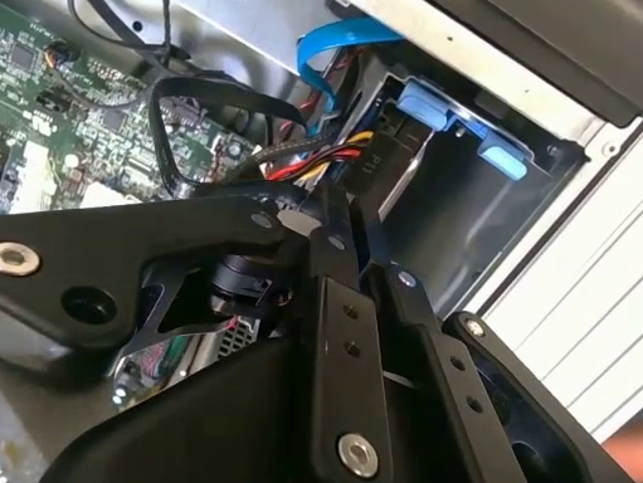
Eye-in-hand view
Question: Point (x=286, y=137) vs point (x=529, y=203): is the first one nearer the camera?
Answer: no

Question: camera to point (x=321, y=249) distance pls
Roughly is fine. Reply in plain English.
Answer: 12 cm, roughly.

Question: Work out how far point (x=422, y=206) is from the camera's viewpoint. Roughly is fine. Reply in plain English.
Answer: Somewhere near 27 cm.

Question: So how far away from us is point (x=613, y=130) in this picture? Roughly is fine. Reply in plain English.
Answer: It's about 15 cm away.

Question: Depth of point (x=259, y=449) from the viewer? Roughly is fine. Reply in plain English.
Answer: I'd say 7 cm.

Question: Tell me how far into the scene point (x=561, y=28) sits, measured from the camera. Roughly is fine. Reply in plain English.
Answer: Roughly 13 cm.

